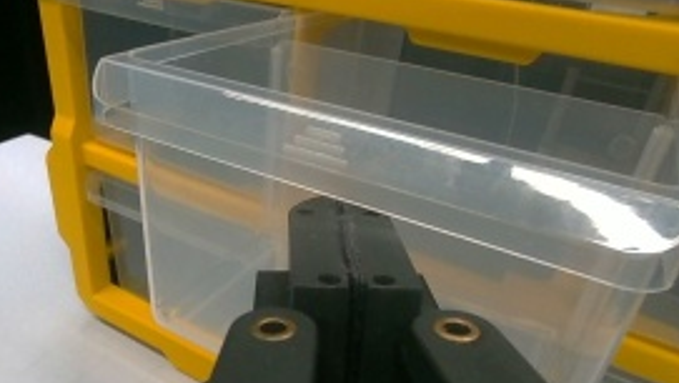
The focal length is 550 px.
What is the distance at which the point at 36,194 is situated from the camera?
446 millimetres

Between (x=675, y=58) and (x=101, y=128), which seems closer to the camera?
(x=675, y=58)

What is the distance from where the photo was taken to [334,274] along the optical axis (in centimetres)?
8.7

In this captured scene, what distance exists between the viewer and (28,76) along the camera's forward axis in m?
1.19

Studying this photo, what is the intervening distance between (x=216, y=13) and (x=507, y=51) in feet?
0.35

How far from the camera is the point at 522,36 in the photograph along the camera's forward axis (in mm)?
168

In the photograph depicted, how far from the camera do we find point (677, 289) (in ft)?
0.59

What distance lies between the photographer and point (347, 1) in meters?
0.19

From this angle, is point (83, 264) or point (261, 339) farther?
point (83, 264)

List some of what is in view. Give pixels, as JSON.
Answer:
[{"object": "clear plastic drawer", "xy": [409, 166]}]

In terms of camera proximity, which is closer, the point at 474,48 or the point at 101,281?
the point at 474,48

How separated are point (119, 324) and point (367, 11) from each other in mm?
229

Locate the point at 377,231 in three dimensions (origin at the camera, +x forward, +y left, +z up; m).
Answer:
(0.109, -0.007, -0.008)

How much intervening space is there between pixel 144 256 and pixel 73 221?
0.04m

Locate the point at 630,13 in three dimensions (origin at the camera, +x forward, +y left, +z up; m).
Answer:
(0.161, -0.079, 0.049)

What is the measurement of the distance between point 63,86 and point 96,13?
0.139ft

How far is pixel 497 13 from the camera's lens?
0.17 meters

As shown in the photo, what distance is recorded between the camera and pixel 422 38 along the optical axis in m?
0.19
